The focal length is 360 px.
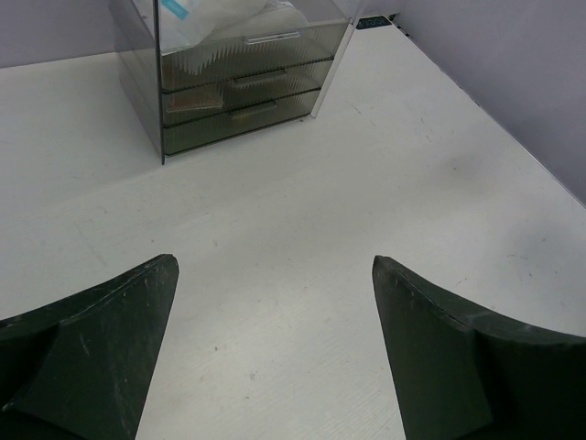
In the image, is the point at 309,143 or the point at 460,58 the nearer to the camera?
the point at 309,143

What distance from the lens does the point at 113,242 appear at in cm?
38.9

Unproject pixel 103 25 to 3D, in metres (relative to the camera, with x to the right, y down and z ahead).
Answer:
(-0.253, -0.275, 0.494)

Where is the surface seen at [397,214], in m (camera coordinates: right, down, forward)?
(0.159, -0.012, 0.510)

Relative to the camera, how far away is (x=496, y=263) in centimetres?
51.0

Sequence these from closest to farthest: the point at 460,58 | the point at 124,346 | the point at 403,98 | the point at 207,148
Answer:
the point at 124,346 → the point at 207,148 → the point at 403,98 → the point at 460,58

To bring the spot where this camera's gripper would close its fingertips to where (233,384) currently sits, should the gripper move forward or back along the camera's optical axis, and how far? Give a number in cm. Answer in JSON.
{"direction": "forward", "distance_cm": 19.8}

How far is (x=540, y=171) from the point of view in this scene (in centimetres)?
64.9

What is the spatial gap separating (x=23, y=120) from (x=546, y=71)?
848mm

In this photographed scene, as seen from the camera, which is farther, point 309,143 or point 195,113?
point 309,143

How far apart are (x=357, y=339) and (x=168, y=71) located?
345 mm

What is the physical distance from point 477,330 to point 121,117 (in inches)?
19.91

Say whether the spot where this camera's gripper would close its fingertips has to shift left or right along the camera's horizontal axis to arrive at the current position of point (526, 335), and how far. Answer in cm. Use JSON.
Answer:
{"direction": "right", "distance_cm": 5.0}

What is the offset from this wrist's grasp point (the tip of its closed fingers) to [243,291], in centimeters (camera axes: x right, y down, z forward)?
(-4.2, 5.9, 24.8)

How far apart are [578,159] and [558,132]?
0.06 m

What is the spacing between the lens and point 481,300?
1.546 ft

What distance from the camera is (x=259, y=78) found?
1.411 ft

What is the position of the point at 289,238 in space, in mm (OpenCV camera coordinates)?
(5, 19, 446)

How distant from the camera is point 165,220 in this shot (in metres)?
0.42

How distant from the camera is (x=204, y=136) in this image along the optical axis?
0.47 m

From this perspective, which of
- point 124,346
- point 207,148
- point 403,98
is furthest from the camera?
point 403,98

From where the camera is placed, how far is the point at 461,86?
0.79 meters

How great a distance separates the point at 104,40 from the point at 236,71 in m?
0.25

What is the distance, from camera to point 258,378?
1.168ft

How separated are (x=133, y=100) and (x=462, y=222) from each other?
498 mm

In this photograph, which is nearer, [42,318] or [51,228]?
[42,318]

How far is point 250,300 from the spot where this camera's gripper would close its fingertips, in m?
0.26
